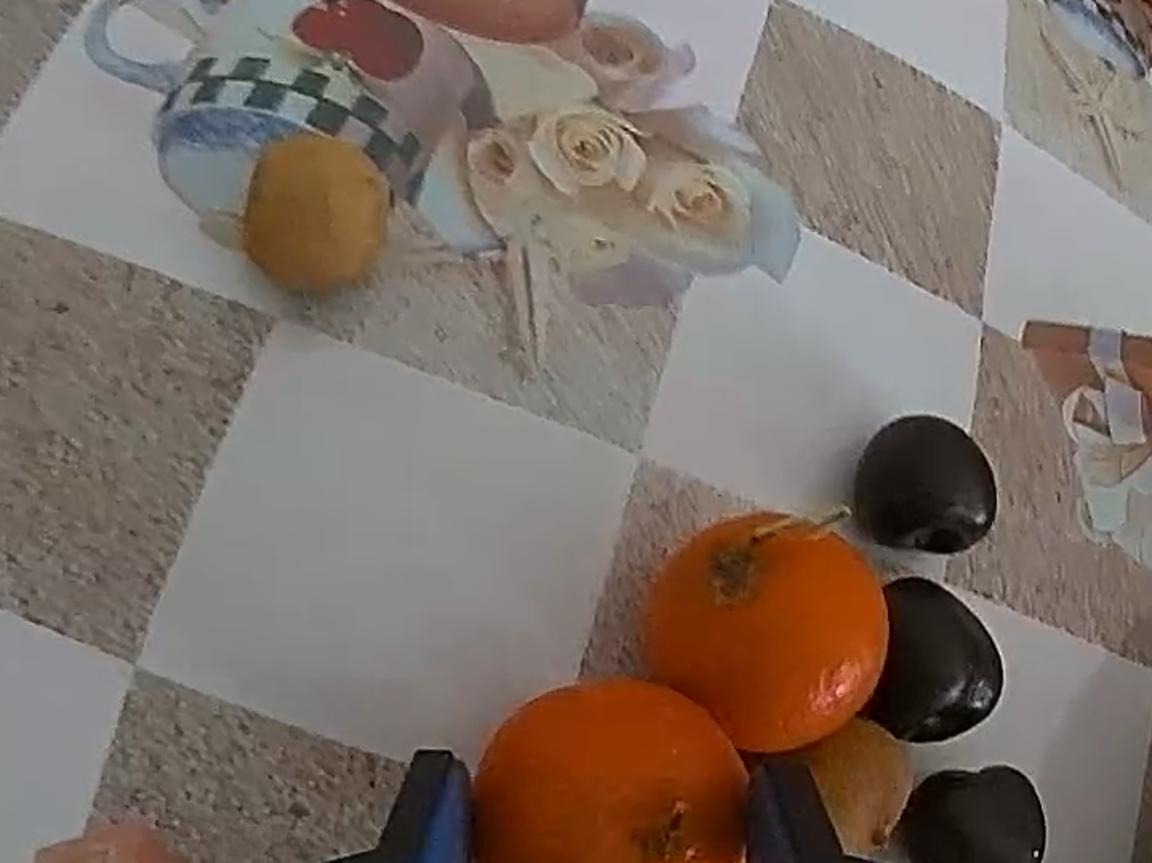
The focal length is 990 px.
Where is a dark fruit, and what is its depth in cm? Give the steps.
Location: (922, 471)
Opposite edges: (918, 549), (935, 417)
Size in the image = √((935 - 918)² + (549 - 417)²) = 133 px
True size ≈ 2.4 cm
Distance from the camera = focal length × true size / size in the image = 990 × 2.4 / 133 = 17.9 cm
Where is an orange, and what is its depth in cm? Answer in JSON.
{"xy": [611, 796], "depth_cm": 11.7}
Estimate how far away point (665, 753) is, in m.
0.122
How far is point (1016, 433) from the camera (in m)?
0.196
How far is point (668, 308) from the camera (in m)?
0.177
